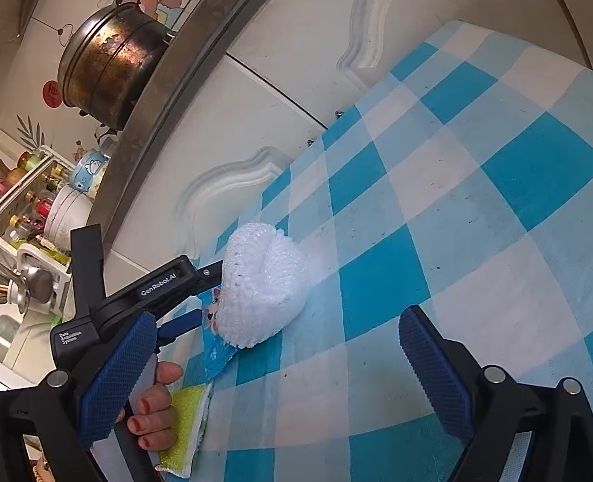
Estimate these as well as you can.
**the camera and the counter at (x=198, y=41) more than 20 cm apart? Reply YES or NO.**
YES

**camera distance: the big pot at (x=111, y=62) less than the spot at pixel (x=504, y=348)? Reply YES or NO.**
NO

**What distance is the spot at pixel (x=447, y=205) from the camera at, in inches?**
The spot at pixel (x=447, y=205) sits about 6.4 in away.

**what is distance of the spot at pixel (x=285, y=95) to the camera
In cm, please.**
About 35.1 cm from the camera.

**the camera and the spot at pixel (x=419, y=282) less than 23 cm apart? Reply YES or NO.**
YES

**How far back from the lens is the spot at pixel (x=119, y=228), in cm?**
I'd estimate 48.2 cm.

